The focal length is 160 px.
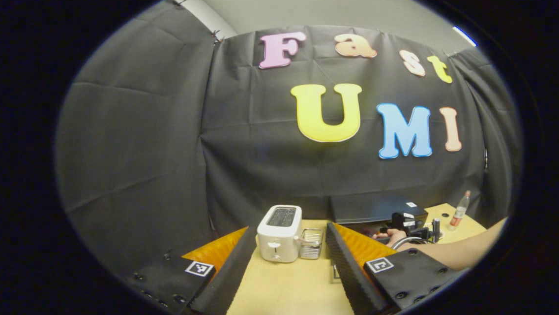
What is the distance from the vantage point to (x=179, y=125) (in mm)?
612

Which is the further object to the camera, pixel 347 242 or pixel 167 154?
pixel 167 154

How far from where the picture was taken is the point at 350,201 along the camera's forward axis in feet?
1.773

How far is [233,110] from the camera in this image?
78.1 cm

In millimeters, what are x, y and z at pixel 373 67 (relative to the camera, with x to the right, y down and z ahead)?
(507, -559, 607)

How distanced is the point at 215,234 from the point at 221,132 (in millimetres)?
754

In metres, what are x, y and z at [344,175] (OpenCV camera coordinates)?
(0.310, 0.101, 0.703)

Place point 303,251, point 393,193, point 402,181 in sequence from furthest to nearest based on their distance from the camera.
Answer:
point 402,181
point 393,193
point 303,251

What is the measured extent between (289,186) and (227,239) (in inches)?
26.30

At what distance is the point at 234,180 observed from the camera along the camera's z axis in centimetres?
82.2

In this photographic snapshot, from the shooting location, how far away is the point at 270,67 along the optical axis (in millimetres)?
738

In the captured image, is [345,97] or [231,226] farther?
[231,226]

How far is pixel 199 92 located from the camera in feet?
2.332

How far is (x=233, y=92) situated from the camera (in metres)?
0.774

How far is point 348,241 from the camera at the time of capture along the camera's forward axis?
10.0cm

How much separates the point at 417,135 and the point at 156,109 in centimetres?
125.7

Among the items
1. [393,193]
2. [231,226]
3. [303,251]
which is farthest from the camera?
[231,226]

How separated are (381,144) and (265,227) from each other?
65.9cm

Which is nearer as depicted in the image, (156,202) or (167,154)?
(156,202)

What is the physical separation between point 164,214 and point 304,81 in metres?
0.970

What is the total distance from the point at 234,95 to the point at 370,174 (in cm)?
85.0

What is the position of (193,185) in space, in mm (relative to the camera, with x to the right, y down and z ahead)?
(-433, 160, 694)

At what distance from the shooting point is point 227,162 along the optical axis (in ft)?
2.638
